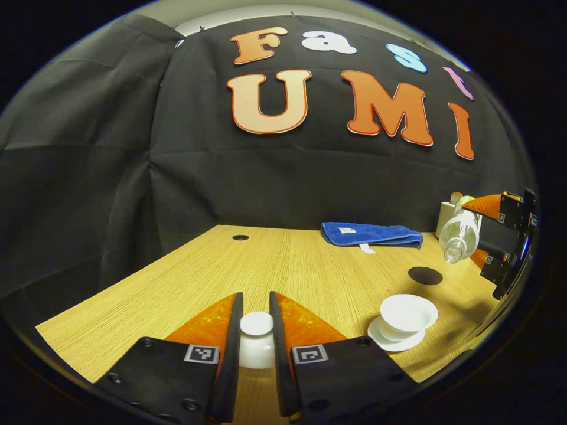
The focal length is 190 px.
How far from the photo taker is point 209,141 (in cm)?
61.0

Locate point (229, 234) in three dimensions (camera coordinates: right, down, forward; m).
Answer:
(-0.184, 0.087, 0.625)

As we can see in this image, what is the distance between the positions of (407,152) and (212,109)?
29.03 inches

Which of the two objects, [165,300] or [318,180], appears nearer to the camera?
[165,300]

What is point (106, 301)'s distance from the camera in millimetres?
166

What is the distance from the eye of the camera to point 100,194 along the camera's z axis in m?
0.349

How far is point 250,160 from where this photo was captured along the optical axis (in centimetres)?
64.8

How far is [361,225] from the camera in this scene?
66.4cm

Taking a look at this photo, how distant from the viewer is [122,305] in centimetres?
17.5

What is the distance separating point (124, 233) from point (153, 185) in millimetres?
250

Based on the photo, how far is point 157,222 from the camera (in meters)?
0.637

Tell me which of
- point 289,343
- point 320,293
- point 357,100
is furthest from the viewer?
point 357,100

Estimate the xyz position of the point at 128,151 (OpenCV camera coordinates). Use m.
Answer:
(-0.502, -0.241, 0.439)

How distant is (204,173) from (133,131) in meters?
0.333

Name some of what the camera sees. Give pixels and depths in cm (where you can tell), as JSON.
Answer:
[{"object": "pale box", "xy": [446, 215]}, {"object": "white teacup lid", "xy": [256, 337], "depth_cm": 8.5}, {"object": "dark round coaster", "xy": [424, 275]}, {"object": "open white teacup", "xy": [407, 313]}, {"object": "wooden table", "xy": [182, 295], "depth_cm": 24.9}, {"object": "folded blue towel", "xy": [371, 235], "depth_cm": 58.5}]

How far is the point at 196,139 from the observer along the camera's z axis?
0.599 metres

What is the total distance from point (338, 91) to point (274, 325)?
2.488 feet

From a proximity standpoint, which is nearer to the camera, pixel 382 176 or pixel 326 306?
pixel 326 306
